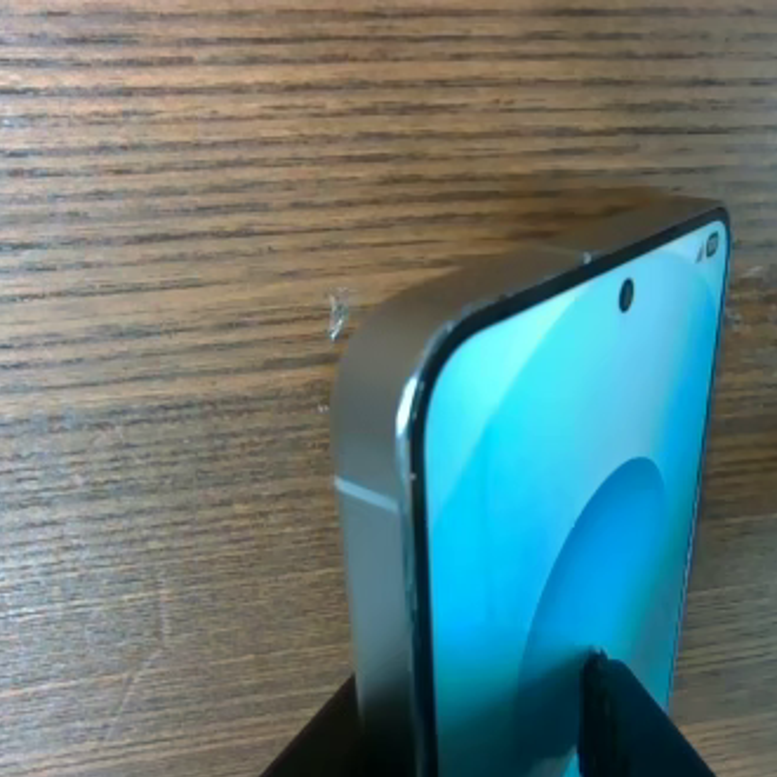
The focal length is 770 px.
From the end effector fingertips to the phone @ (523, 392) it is 4.8 centimeters.
